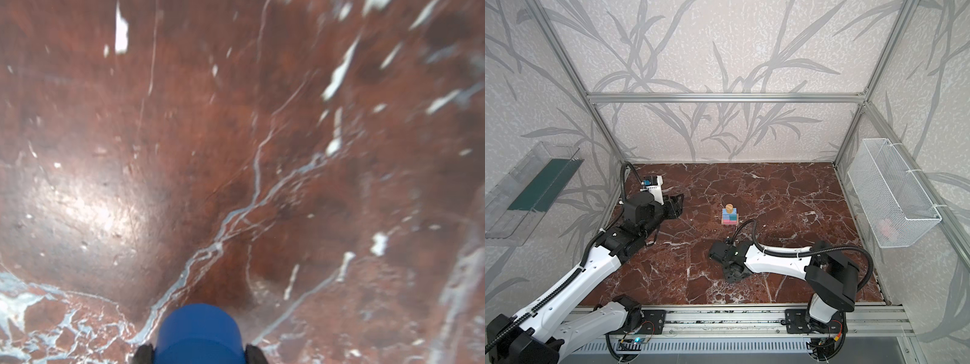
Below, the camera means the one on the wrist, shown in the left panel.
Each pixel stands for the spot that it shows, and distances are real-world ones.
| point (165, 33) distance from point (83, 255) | 3.3 inches. |
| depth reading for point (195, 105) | 3.9 inches. |
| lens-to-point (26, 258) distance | 4.0 inches. |
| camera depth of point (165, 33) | 3.7 inches. |
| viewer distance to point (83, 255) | 4.1 inches. |
